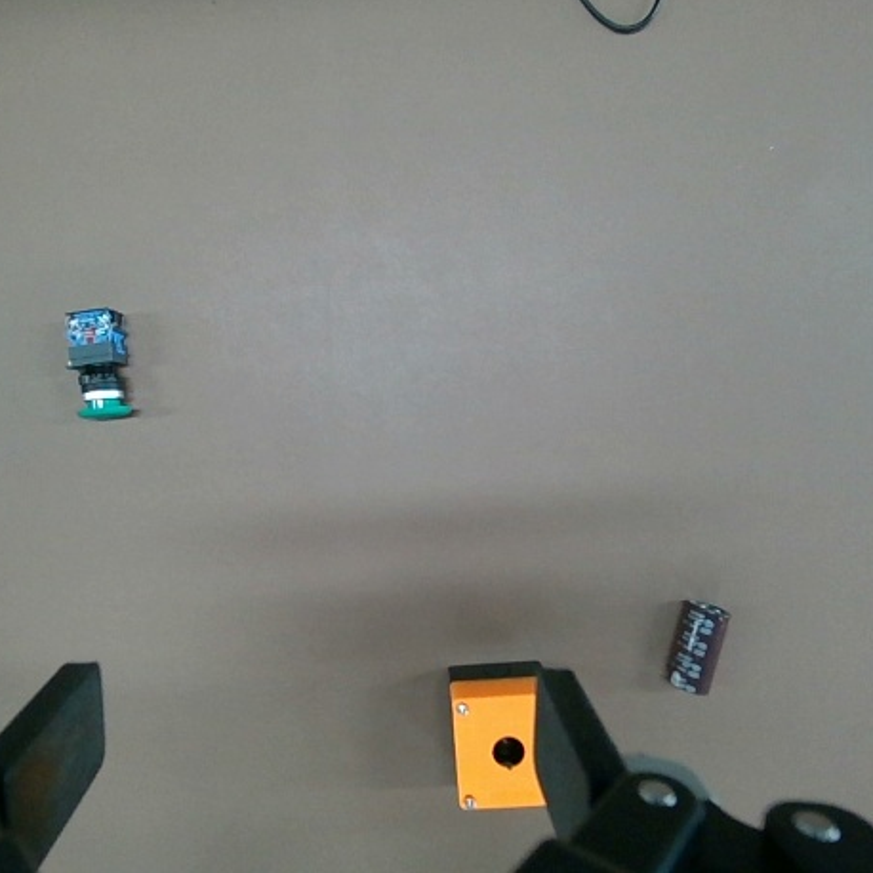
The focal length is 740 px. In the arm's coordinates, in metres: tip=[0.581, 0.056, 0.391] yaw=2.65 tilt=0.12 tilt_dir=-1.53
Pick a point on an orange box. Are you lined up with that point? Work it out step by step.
Orange box: at (498, 732)
Spot straight below the gripper: (389, 492)
Error right in the image ≈ 0.074 m
Error up in the image ≈ -0.162 m
Image right, in the arm's axes = (cos(yaw), sin(yaw)) = (cos(2.65), sin(2.65)) = (-0.882, 0.472)
Image up, in the arm's axes = (-sin(yaw), cos(yaw)) = (-0.472, -0.882)
Move = error right × image right + error up × image up = 0.074 × (-0.882, 0.472) + (-0.162) × (-0.472, -0.882) = (0.011, 0.178) m
Goal = tip + move = (0.581, 0.056) + (0.011, 0.178) = (0.592, 0.234) m
Length of the move = √(0.011² + 0.178²) = 0.178 m
Lined up (within 0.02 m)? 0.178 ≥ 0.02, so no
